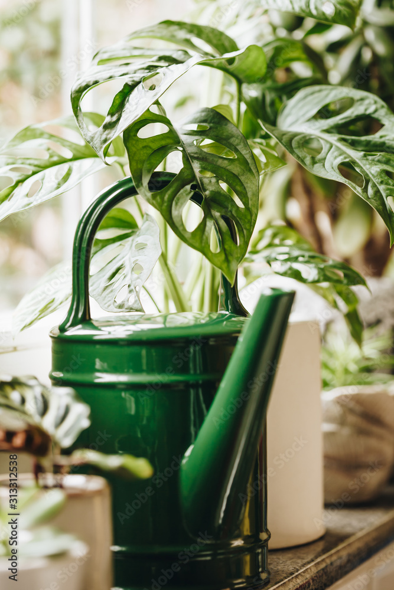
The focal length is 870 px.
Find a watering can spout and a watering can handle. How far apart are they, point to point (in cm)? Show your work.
Watering can spout: at (233, 425), depth: about 55.1 cm
Watering can handle: at (87, 241), depth: about 59.4 cm
Gap in the image plane: about 15.5 cm
Depth gap = 59.4 - 55.1 = 4.3 cm
Straight-line distance = sqrt(gap in the image plane^2 + depth gap^2) = sqrt(15.5^2 + 4.3^2) = 16.1 cm
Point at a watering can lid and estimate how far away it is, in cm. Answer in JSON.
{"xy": [155, 327], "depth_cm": 57.9}
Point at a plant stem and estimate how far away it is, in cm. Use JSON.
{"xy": [173, 285], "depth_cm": 70.1}
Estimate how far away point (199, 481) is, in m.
0.558
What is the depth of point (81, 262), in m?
0.591
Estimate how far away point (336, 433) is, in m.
0.877
